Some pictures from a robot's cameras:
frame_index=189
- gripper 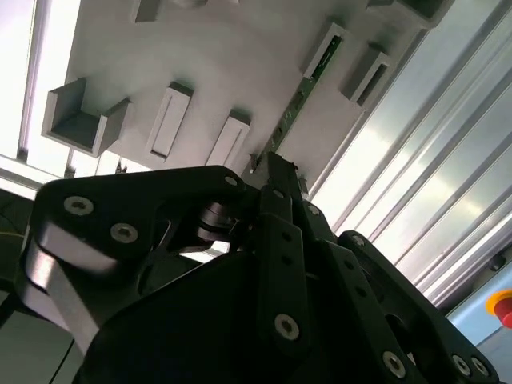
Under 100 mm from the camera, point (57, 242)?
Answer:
yep
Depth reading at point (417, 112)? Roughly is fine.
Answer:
The scene depth at point (417, 112) is 248 mm.
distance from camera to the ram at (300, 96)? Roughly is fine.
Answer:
The scene depth at the ram at (300, 96) is 220 mm.
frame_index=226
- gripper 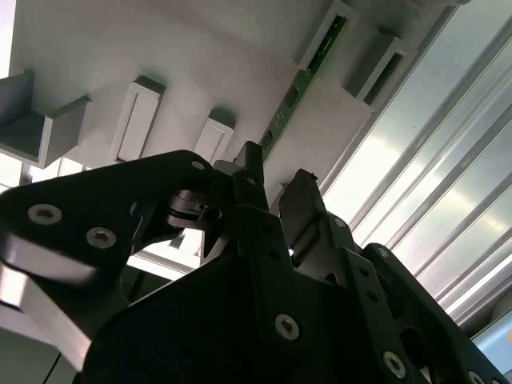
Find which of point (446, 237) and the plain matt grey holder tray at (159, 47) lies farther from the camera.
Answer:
Between point (446, 237) and the plain matt grey holder tray at (159, 47), the greater distance from the camera belongs to point (446, 237).
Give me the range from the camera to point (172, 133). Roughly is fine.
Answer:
The scene depth at point (172, 133) is 205 mm.
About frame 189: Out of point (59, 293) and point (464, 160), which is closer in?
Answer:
The nearer to the camera, of point (59, 293) and point (464, 160), is point (59, 293).
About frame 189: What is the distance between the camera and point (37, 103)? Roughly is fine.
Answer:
Point (37, 103) sits 245 mm from the camera.
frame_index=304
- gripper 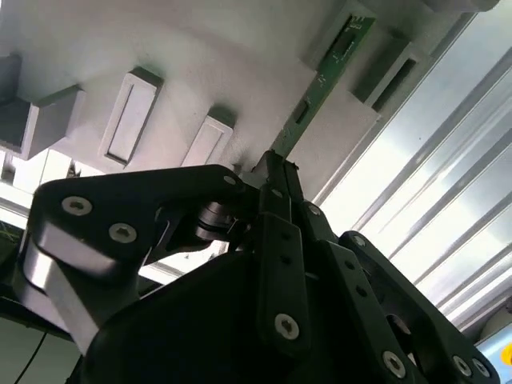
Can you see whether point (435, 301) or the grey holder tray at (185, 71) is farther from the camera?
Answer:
Seen from the camera, of point (435, 301) and the grey holder tray at (185, 71) the further one is point (435, 301).
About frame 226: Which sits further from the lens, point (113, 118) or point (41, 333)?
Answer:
Checking point (41, 333) against point (113, 118), the farther from the camera turns out to be point (113, 118).
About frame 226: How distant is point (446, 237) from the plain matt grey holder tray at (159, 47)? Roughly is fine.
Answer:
The actual distance between the plain matt grey holder tray at (159, 47) and point (446, 237) is close to 255 mm.
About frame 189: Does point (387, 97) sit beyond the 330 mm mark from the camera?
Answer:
nope
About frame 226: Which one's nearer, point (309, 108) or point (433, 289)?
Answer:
Out of point (309, 108) and point (433, 289), closest to the camera is point (309, 108).
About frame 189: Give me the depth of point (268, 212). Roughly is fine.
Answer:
Point (268, 212) sits 110 mm from the camera.
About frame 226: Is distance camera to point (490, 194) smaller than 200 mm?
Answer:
nope
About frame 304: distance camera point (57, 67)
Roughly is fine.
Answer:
The camera is separated from point (57, 67) by 176 mm.
